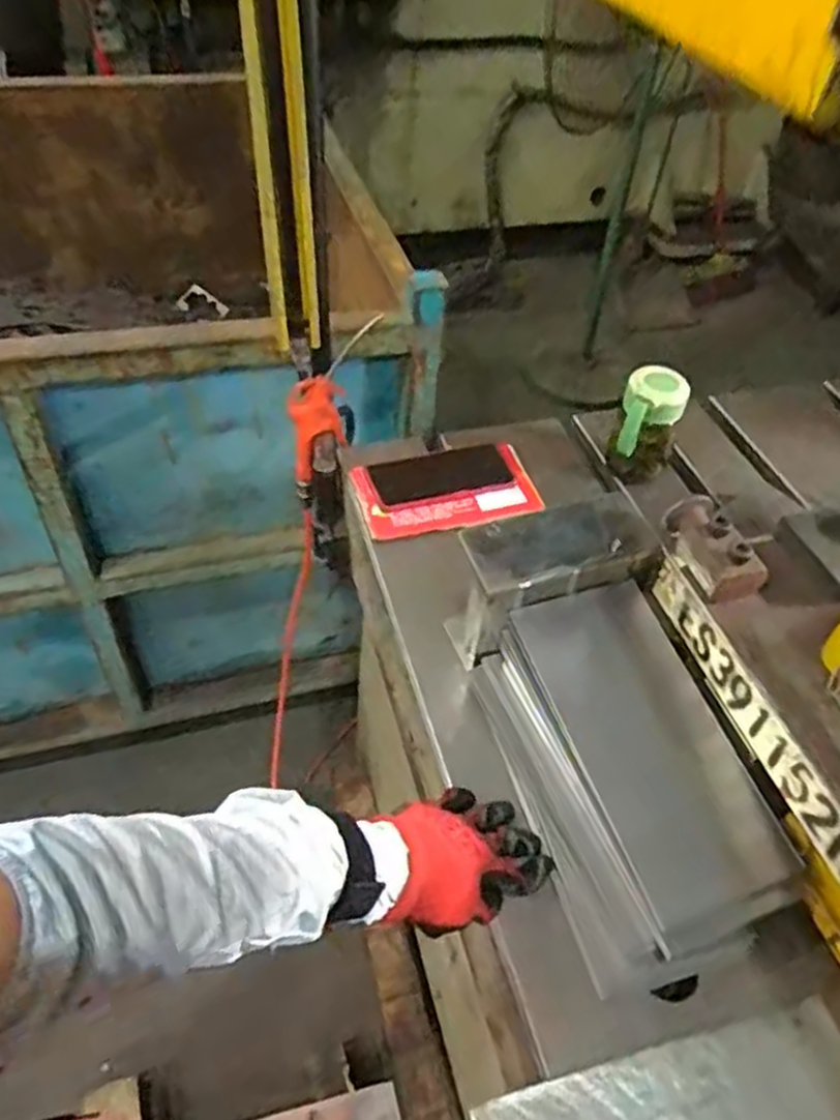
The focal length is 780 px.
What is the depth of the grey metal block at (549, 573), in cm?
70.4
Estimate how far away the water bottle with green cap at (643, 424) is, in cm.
87.8
